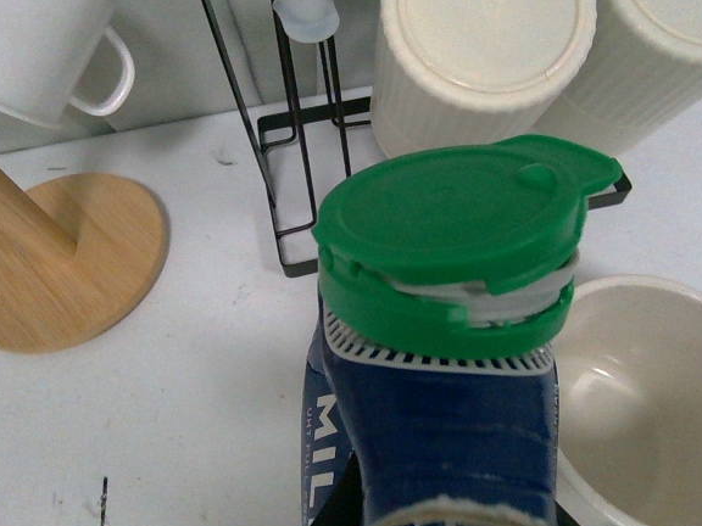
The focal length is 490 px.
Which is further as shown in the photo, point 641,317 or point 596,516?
point 641,317

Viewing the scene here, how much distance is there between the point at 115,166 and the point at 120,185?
0.03 metres

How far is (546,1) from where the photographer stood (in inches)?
6.56

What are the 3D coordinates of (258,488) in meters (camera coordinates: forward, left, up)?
(0.234, 0.044, -0.108)

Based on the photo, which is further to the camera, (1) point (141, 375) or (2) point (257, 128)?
(2) point (257, 128)

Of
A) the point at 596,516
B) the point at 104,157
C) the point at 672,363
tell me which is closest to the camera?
the point at 596,516

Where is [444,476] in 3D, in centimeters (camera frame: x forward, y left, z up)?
(6.2, -1.2, -2.7)

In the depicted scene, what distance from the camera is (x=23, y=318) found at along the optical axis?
0.28 meters

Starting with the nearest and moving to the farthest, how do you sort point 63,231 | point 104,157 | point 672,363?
point 672,363, point 63,231, point 104,157

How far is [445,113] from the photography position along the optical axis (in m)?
0.17

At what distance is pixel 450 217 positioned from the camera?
77mm

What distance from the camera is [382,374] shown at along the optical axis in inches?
2.77

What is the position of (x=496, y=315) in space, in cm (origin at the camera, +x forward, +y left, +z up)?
(7.0, -2.1, -0.8)

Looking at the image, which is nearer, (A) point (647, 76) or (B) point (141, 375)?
(A) point (647, 76)

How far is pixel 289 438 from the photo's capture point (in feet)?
0.81

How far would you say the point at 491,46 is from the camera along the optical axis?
0.16 m

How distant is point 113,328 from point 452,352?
265 millimetres

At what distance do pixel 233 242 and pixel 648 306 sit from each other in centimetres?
23.1

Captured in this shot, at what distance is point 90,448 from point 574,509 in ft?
0.74

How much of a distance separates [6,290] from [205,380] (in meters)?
0.13

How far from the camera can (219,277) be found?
0.30 m

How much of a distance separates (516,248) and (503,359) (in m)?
0.02

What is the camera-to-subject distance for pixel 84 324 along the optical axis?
27.4 centimetres
